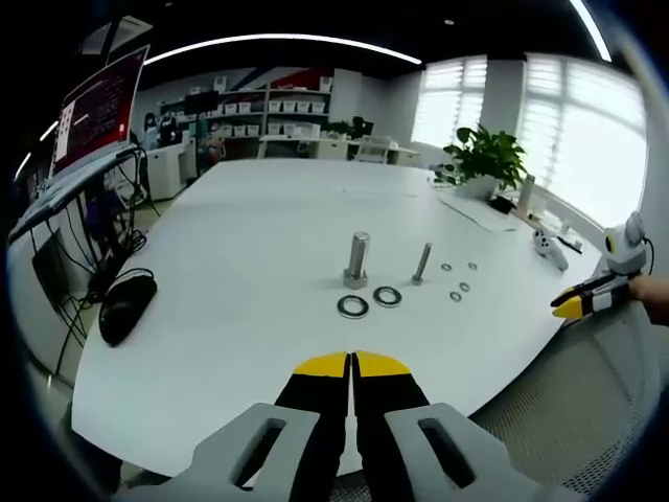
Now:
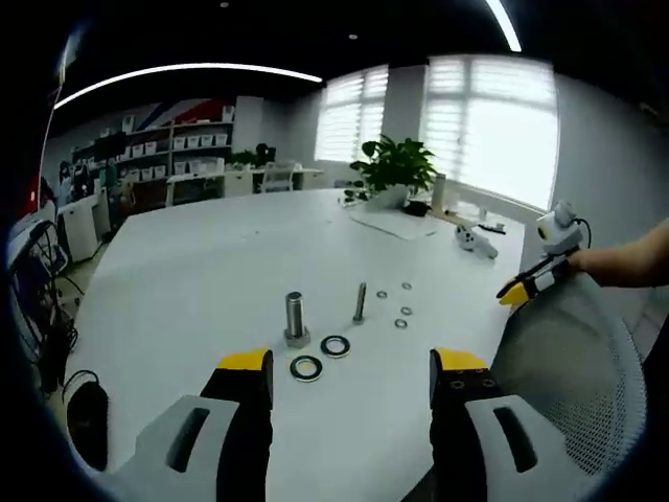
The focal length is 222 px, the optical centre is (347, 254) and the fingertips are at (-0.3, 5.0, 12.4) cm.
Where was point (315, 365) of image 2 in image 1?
[361, 306]
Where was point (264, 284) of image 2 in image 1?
[336, 236]
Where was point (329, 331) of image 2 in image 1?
[387, 282]
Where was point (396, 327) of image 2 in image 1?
[450, 298]
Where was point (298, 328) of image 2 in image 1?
[357, 268]
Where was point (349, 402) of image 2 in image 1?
[382, 347]
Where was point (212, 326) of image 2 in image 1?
[279, 257]
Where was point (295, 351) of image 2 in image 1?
[348, 290]
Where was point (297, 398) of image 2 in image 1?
[337, 328]
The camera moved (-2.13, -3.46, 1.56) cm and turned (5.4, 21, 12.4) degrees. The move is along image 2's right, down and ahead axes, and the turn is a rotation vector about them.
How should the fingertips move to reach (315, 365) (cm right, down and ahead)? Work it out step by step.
In image 1: (361, 306)
Lens distortion: too large to triangulate
Estimated depth ≈ 22.3 cm
Right of the camera ≈ -3.6 cm
Down from the camera ≈ 12.4 cm
From the fingertips = (right, down, depth) - fingertips = (-3.6, 12.4, 22.3) - (-0.3, 5.0, 12.4) = (-3.3, 7.4, 9.9) cm
Would closing now pinch that exact spot? no
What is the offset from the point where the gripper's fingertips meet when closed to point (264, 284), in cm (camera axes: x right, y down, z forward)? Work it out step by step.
In image 1: (336, 236)
Lens distortion: too large to triangulate
Estimated depth ≈ 35.5 cm
Right of the camera ≈ -13.9 cm
Down from the camera ≈ 5.1 cm
From the fingertips = (right, down, depth) - fingertips = (-13.9, 5.1, 35.5) - (-0.3, 5.0, 12.4) = (-13.6, 0.1, 23.1) cm
Would closing now pinch that exact spot? no
